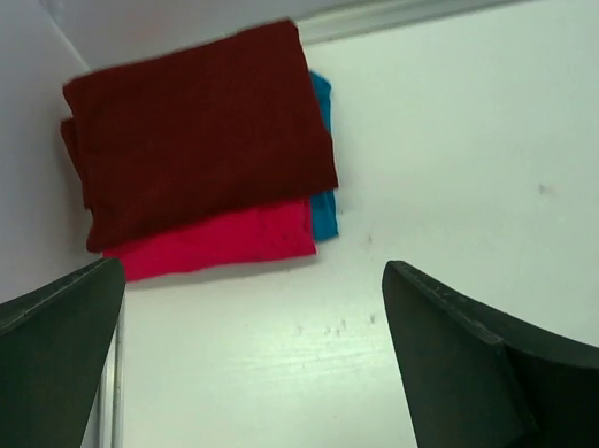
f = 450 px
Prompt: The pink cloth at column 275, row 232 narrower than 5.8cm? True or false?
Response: True

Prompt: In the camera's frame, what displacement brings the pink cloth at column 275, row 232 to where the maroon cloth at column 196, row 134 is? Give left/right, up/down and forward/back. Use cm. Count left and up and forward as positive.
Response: 8.5, 10.4, 3.5

